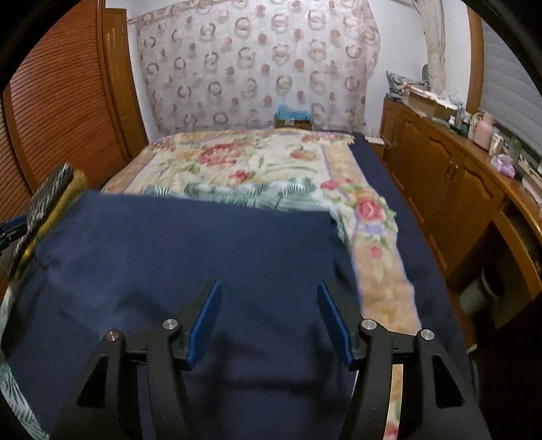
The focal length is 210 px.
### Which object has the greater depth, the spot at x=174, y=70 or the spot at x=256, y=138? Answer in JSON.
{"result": "spot at x=174, y=70"}

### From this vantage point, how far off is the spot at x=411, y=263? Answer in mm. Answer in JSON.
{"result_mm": 537}

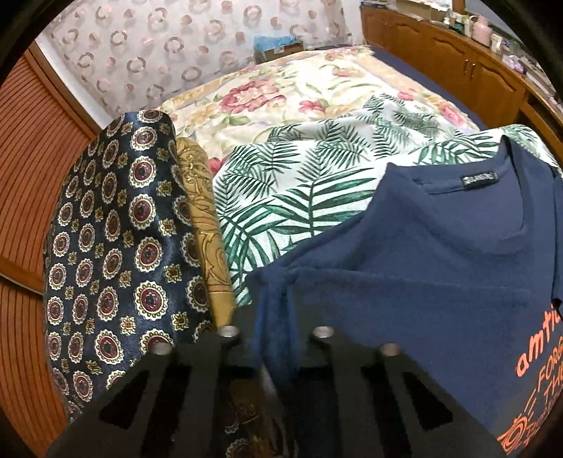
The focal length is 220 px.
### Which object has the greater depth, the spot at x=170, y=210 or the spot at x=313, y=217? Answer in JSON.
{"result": "spot at x=313, y=217"}

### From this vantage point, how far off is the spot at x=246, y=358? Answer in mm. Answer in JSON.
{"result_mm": 65}

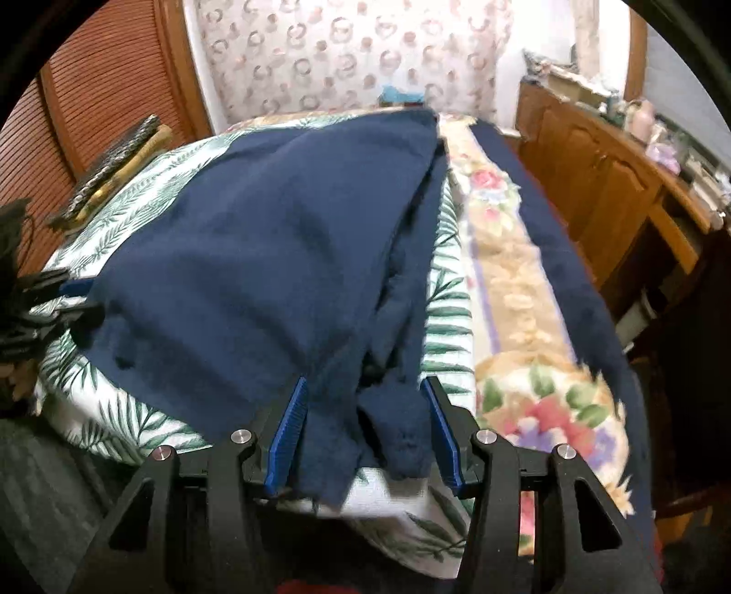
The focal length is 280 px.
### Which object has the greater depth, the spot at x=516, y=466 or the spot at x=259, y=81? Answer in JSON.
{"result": "spot at x=259, y=81"}

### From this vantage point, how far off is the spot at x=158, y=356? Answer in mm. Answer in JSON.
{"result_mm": 152}

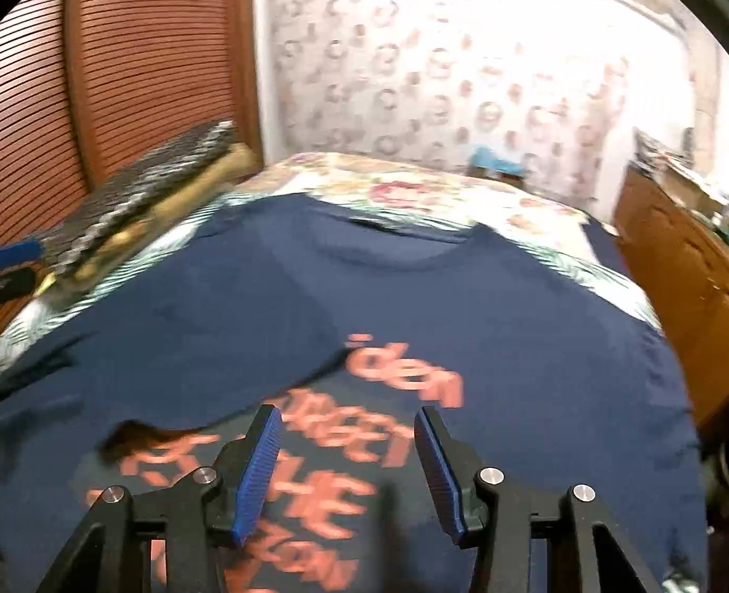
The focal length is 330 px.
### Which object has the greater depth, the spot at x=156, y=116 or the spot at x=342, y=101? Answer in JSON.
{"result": "spot at x=342, y=101"}

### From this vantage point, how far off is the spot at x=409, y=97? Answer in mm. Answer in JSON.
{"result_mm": 1763}

